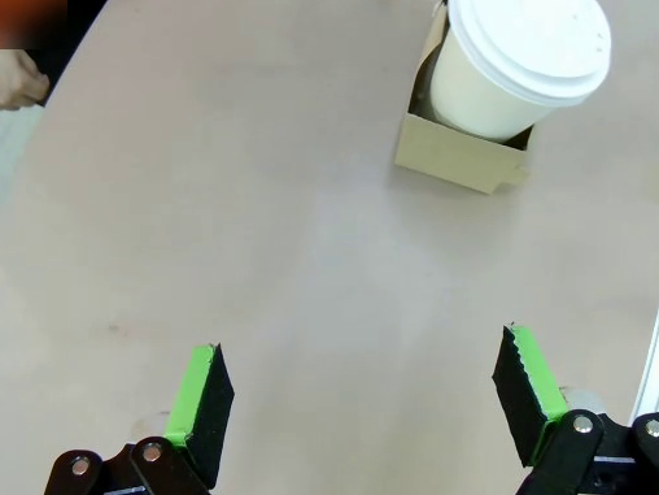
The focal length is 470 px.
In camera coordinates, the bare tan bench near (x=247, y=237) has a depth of 37 cm.
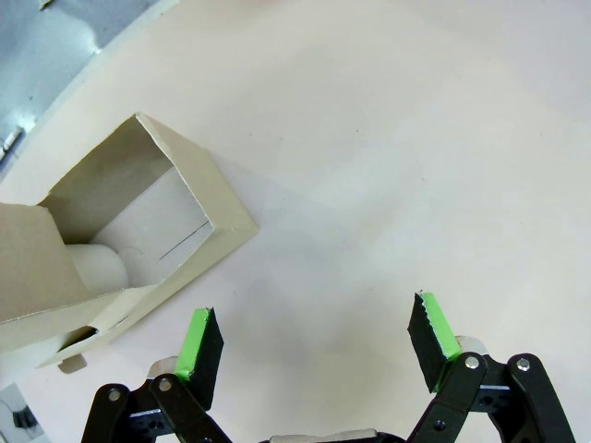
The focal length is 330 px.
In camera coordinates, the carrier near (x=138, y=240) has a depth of 26 cm.
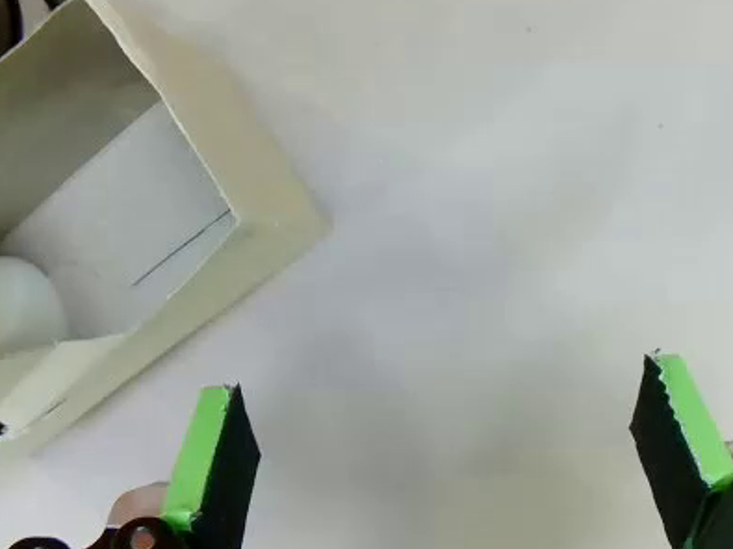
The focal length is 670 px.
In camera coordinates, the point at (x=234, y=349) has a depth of 26 cm.
